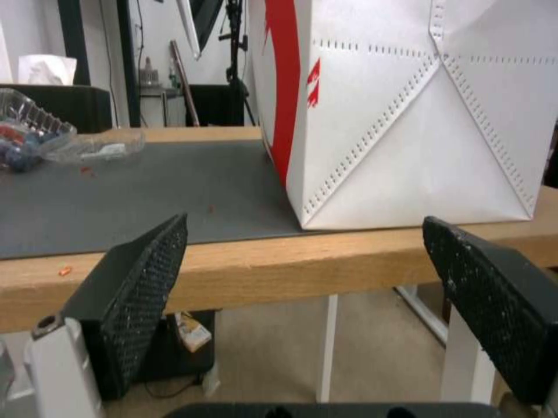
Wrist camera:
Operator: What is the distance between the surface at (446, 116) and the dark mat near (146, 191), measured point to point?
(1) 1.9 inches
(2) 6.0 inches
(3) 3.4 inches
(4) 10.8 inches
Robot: 4
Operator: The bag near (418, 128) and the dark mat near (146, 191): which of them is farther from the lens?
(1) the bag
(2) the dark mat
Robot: 2
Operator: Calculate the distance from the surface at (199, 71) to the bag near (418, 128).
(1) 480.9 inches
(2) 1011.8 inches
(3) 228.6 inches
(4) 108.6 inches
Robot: 4
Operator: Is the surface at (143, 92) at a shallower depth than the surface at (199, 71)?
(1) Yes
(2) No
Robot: 1
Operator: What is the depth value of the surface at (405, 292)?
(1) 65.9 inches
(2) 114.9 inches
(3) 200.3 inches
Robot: 1
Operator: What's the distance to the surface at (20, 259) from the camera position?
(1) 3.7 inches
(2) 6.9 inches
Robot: 2
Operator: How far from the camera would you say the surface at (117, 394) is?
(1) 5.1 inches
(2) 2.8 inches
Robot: 2
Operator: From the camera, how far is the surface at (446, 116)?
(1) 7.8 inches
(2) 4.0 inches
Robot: 1
